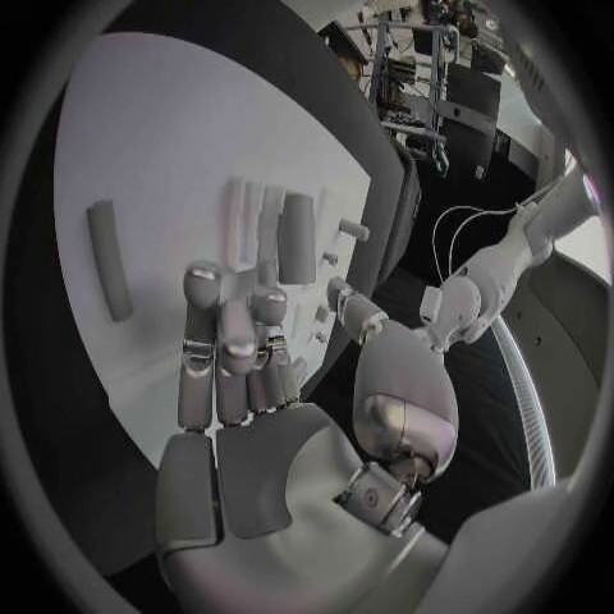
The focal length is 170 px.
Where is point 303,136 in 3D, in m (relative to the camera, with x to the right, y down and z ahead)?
(0.001, -0.128, 0.132)

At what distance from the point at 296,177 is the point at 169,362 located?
0.172 metres

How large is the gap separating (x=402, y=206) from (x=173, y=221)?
1.003m

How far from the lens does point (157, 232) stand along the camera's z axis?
0.078 m

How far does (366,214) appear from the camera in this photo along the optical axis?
0.326 meters

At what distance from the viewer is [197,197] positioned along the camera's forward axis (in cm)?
9.0

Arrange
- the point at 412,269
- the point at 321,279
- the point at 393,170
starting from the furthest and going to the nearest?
the point at 412,269 > the point at 393,170 > the point at 321,279

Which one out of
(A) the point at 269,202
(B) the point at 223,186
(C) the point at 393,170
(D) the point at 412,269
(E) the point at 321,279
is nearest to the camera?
(B) the point at 223,186

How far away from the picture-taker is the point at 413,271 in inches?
87.68

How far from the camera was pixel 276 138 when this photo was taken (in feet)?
0.373

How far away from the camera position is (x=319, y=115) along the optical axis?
13.5 cm

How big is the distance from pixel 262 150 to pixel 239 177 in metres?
0.026

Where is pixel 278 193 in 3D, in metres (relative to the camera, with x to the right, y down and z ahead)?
(-0.021, -0.078, 0.136)

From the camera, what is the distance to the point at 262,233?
0.461 ft

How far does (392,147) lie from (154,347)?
0.520m

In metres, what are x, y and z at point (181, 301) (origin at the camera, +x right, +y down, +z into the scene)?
(-0.089, -0.003, 0.107)

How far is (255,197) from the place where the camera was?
11.9cm

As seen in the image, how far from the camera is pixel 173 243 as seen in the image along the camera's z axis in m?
0.089

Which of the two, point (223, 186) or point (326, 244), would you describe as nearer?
point (223, 186)

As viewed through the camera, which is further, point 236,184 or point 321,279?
point 321,279

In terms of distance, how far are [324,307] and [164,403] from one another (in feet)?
0.791

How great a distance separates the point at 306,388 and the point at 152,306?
40.1 centimetres

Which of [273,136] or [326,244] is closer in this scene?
[273,136]
